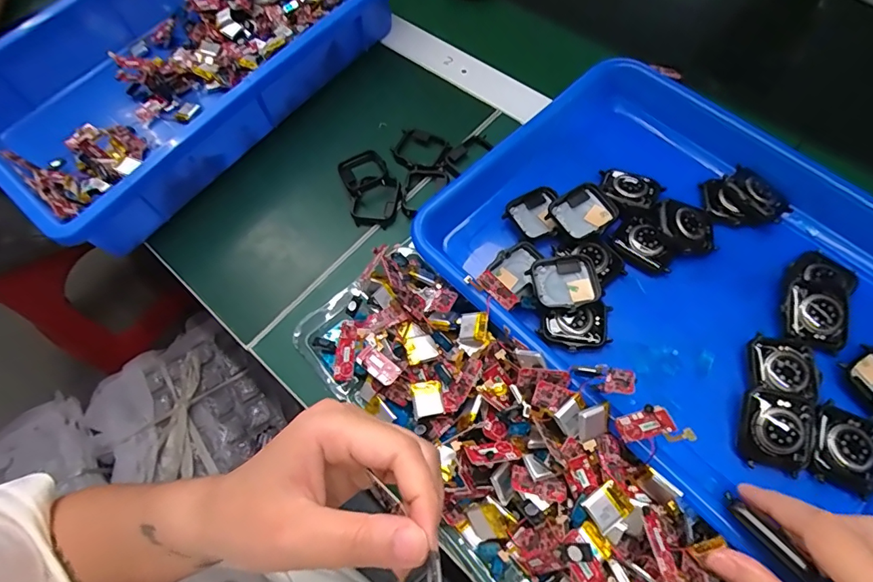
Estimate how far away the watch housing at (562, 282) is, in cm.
30.9
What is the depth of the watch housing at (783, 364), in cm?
27.9
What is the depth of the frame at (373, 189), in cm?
38.4
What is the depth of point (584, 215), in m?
0.323
